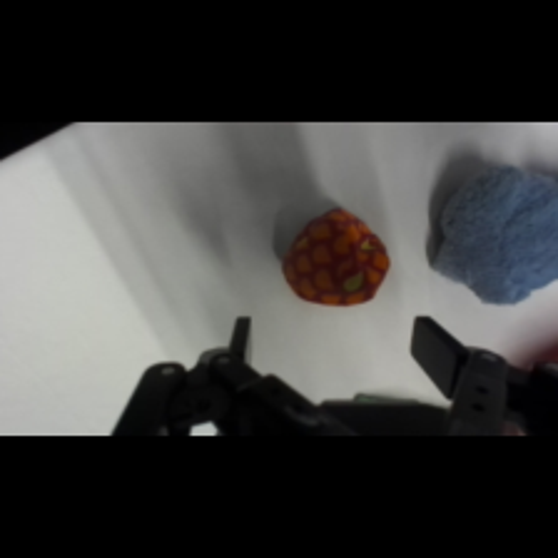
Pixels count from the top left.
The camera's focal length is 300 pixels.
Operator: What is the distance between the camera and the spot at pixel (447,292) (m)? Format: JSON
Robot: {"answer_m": 0.234}
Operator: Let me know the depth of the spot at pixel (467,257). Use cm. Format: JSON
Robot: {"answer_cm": 18.9}
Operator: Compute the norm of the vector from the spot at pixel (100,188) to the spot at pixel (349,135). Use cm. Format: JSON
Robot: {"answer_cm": 16.9}
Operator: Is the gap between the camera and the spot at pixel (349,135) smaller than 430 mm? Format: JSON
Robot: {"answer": true}
